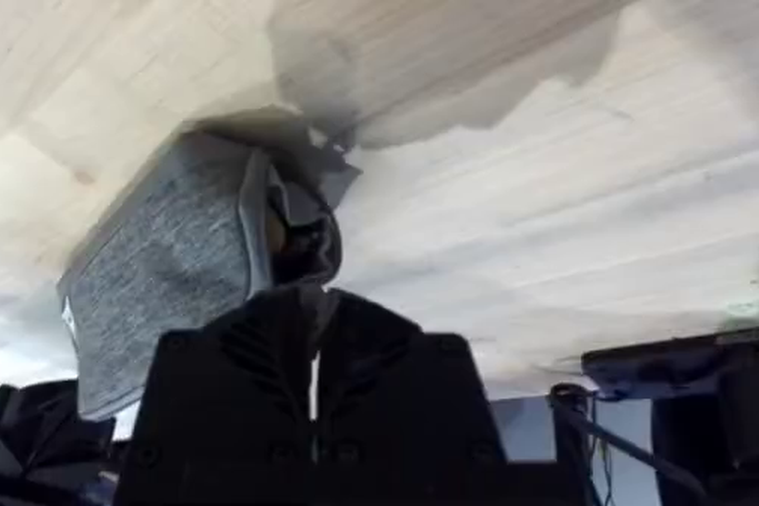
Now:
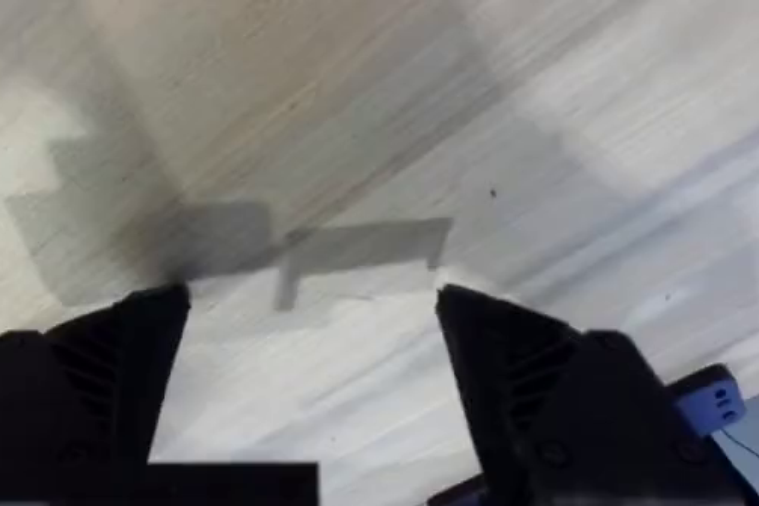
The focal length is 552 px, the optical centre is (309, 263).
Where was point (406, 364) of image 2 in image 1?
[630, 203]
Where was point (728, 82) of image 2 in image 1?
out of view
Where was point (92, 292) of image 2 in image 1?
[347, 53]
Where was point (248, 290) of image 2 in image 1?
[498, 80]
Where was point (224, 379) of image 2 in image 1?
[437, 176]
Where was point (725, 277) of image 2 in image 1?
out of view
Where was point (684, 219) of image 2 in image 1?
out of view
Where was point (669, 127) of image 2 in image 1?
out of view
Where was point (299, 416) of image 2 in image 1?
[494, 233]
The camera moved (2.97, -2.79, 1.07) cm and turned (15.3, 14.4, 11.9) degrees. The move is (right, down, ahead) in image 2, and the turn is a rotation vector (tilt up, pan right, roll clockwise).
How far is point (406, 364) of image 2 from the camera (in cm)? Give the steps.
Match in image 1: (630, 203)
Lens distortion: small
With the camera's turn undone = (630, 203) rotated by (-15.3, -14.4, -11.9) degrees = (462, 305)
Shift in y = 305 - 364 = -59 px
Pixels from centre = 305 - 263 = 42 px
Depth = (focal length × move down - pixels from centre × move ahead) / shift = (552 × (-2.79) - 42 × 1.07) / (-59) = (-1540.08 - 44.94) / (-59) = -1585.02 / (-59) = 26.9 cm
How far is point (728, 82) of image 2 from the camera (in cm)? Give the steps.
Match in image 1: out of view, so can't triangulate
Depth ≈ 18.5 cm
